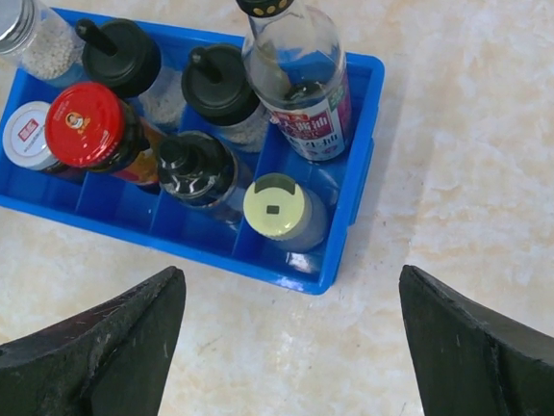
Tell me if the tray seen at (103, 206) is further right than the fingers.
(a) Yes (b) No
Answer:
b
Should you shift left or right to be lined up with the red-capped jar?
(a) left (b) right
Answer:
a
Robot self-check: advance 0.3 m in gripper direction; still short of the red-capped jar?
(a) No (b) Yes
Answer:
a
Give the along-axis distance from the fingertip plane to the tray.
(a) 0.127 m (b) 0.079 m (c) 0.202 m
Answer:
c
